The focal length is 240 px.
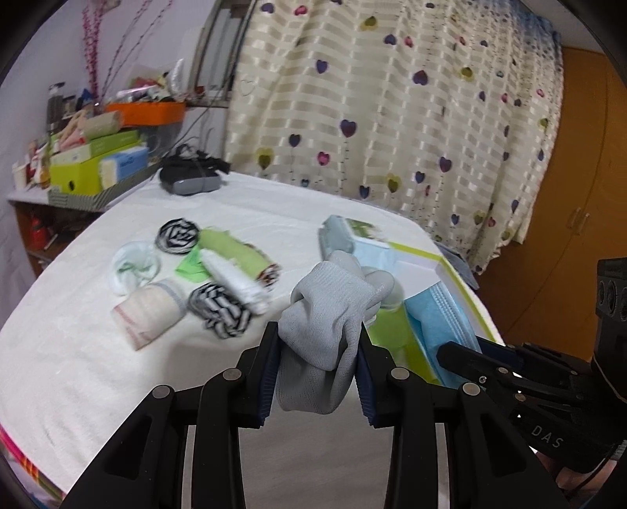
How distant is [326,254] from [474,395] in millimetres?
322

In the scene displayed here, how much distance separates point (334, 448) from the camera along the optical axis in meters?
0.161

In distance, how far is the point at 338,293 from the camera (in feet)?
0.361

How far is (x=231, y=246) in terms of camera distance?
27.7cm

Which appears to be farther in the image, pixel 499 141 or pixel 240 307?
pixel 499 141

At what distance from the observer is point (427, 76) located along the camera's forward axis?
0.565m

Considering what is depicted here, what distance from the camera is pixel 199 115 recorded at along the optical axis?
695mm

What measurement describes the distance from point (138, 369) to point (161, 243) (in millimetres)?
194

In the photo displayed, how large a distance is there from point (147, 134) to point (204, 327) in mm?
751

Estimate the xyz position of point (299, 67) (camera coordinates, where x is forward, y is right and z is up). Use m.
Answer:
(0.559, -0.043, 0.609)

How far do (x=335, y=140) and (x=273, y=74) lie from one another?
1.048 ft

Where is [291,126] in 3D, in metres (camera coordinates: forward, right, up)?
(0.671, -0.069, 0.440)

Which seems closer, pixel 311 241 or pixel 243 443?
pixel 243 443

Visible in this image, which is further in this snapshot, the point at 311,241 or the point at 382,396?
the point at 311,241

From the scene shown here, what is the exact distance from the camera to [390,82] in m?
0.579

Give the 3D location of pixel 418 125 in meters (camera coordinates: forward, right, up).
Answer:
(0.688, 0.372, 0.495)

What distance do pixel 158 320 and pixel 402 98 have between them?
0.898 meters

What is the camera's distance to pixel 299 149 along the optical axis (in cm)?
72.6

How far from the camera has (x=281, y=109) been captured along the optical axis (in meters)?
0.637

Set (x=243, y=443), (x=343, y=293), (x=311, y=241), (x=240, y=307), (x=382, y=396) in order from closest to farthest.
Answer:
(x=382, y=396)
(x=343, y=293)
(x=243, y=443)
(x=240, y=307)
(x=311, y=241)

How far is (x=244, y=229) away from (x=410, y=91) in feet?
2.430

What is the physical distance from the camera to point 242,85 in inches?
20.60

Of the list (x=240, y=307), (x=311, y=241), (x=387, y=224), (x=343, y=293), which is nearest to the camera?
(x=343, y=293)
